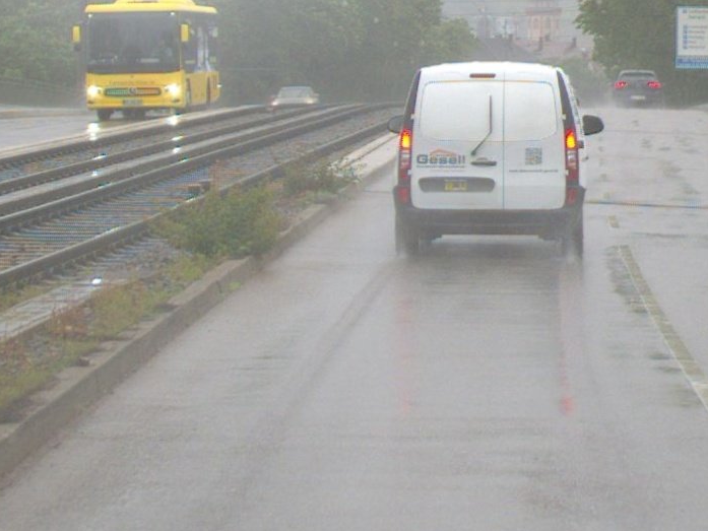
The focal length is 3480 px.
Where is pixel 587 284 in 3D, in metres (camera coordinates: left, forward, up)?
(-2.08, 30.95, -0.17)

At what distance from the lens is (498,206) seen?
30987 millimetres

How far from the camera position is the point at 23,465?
45.7 feet

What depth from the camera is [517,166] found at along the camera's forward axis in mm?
30913

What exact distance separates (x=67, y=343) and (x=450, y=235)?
42.6ft

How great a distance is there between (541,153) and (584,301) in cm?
138

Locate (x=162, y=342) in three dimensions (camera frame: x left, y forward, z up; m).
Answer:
(1.07, 19.43, -0.43)

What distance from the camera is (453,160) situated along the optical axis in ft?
102

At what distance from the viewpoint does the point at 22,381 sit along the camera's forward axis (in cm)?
1636

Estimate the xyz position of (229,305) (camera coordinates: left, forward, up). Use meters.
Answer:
(0.85, 23.88, -0.27)

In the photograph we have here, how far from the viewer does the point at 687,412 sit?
16454mm

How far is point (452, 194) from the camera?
30955mm

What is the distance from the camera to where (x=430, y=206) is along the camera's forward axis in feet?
102

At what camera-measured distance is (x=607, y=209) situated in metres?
30.8
